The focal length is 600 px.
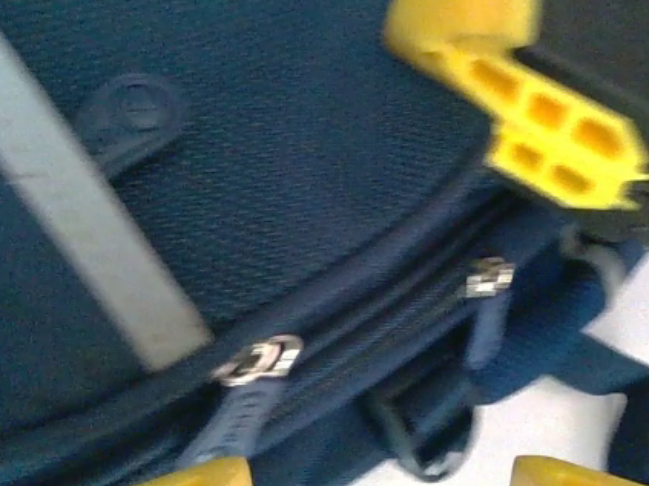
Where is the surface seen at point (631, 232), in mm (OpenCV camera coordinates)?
(72, -3, 136)

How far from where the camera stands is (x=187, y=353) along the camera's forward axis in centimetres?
10.7

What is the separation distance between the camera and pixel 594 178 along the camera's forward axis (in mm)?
125

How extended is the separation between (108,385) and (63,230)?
0.089 feet

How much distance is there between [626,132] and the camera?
0.361 feet

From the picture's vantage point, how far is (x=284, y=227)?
0.381 ft

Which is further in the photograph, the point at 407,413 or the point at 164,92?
the point at 407,413

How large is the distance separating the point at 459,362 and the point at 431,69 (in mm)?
88

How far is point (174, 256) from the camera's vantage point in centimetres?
10.8

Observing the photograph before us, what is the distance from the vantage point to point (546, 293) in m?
0.199

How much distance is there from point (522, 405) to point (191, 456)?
17.5cm

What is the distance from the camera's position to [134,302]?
0.106 meters

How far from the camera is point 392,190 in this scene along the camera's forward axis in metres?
0.126

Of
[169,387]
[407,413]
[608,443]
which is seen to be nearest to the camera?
[169,387]

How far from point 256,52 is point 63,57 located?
3.6 cm

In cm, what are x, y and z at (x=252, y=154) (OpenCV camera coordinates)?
(-1.4, -1.7, 11.7)

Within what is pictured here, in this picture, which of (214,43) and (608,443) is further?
(608,443)

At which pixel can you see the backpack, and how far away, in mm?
[266,111], 121 mm
